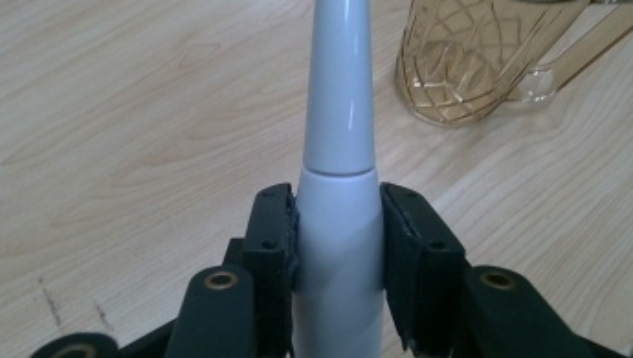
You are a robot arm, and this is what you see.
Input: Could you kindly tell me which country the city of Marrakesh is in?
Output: Morocco
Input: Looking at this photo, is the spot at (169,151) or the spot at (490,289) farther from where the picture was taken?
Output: spot at (169,151)
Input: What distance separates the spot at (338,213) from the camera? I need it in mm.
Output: 86
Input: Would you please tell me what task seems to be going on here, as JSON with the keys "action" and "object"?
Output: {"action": "gripping", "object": "smooth, pale, tapered item"}
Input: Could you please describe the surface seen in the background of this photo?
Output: It is a light-coloured surface with a wood-grain pattern.
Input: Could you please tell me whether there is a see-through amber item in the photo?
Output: Yes, there is a see-through amber item near the top right.
